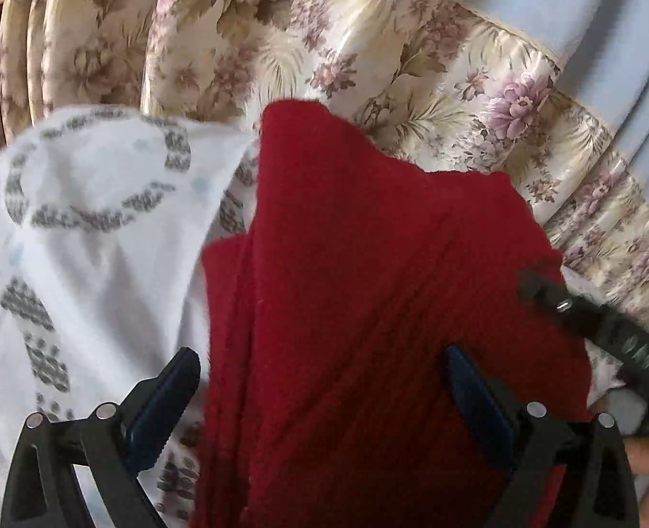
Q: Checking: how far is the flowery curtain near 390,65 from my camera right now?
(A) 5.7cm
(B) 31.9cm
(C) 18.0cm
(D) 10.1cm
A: (B)
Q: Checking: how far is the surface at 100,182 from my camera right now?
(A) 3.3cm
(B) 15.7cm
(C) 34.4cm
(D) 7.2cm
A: (B)
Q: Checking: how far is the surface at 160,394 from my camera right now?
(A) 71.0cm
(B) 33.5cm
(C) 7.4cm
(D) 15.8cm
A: (C)
